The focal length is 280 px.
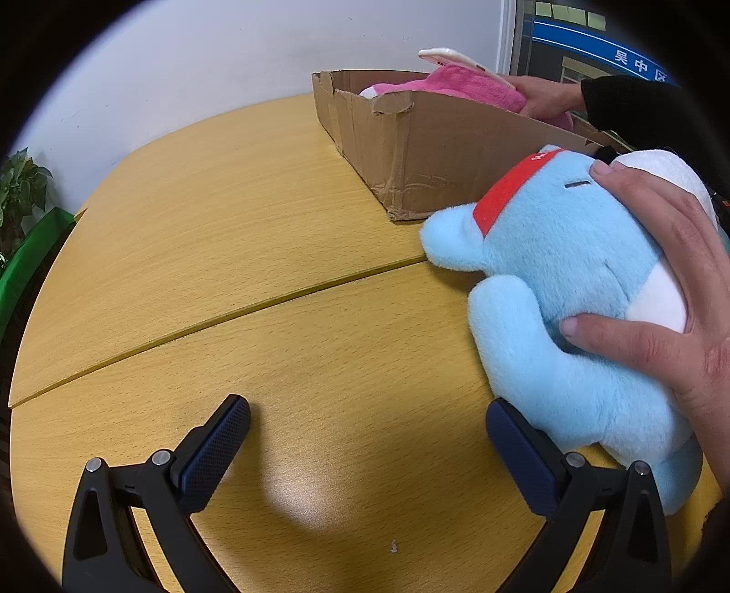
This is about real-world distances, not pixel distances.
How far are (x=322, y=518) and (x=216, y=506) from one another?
0.046 metres

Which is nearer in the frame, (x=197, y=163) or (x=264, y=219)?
(x=264, y=219)

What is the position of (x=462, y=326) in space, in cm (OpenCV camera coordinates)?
(5.1, 0.6, 14.2)

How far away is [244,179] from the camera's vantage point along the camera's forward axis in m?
0.237

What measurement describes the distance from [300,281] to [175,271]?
99 mm

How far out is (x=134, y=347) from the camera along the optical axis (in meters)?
0.128

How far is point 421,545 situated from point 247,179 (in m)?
0.307

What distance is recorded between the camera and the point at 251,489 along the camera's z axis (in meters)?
0.092

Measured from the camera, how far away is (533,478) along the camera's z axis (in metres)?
0.063

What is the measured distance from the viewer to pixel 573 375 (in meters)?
0.080

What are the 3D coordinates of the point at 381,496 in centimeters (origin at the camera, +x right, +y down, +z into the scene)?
(0.6, 7.1, 9.3)

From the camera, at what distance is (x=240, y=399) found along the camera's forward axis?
0.101 meters

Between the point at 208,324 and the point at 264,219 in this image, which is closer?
the point at 208,324

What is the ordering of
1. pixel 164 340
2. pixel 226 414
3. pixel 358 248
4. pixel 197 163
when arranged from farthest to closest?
1. pixel 197 163
2. pixel 358 248
3. pixel 164 340
4. pixel 226 414

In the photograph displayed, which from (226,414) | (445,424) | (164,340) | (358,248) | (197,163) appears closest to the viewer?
(226,414)

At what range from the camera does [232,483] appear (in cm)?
9.3

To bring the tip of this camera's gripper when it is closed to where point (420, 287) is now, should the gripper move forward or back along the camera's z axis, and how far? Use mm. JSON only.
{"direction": "forward", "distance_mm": 27}

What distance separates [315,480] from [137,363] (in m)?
0.123

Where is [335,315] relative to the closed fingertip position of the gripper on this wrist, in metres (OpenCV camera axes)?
(-0.016, -0.035, 0.014)

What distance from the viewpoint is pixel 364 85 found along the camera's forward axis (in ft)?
1.105

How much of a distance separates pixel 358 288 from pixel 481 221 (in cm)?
7.5

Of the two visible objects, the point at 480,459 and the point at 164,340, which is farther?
the point at 164,340

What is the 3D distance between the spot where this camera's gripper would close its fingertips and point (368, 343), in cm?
2.2

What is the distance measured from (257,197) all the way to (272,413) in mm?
183

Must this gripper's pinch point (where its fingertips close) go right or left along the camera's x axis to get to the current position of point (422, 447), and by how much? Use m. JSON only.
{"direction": "right", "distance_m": 0.023}

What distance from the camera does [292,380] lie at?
0.123 meters

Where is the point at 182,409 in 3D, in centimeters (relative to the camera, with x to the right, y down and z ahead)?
(-9.0, 4.6, 11.0)
